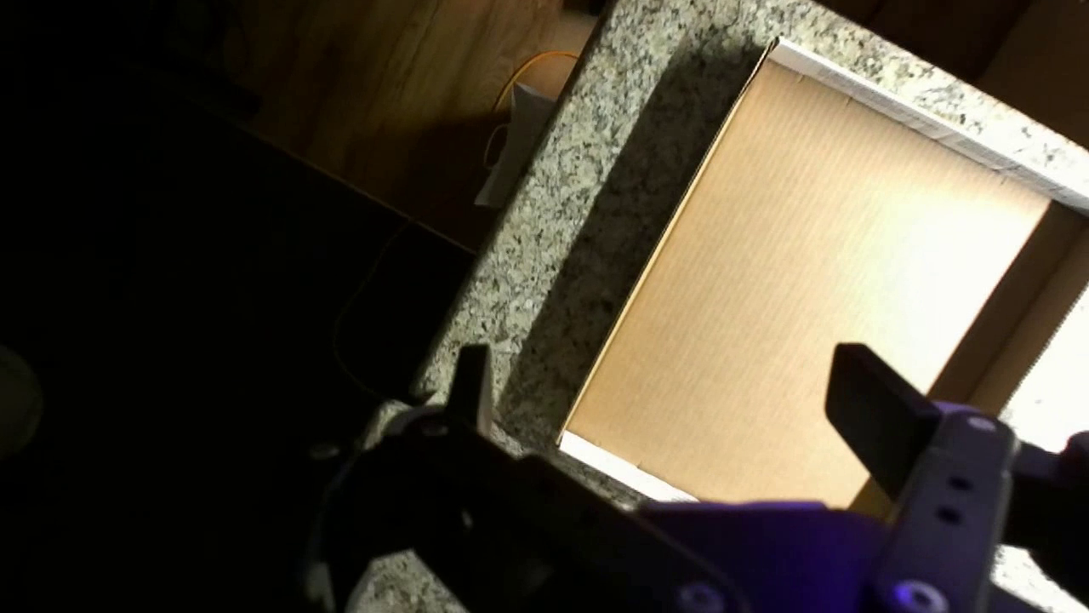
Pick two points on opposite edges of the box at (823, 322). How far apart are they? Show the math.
Real size ~ 33.0 cm
Edge pixels: (662, 238), (992, 411)
Size in the image = sqrt((992 - 662)**2 + (411 - 238)**2) = 373 px
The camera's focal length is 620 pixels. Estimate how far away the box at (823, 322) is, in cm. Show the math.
Depth = focal length * real size / size in the image = 620 * 33.0 / 373 = 54.9 cm
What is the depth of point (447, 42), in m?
1.386
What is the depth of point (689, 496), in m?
0.606
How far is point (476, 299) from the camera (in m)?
0.601
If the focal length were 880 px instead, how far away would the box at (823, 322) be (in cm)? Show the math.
Depth = focal length * real size / size in the image = 880 * 33.0 / 373 = 77.9 cm
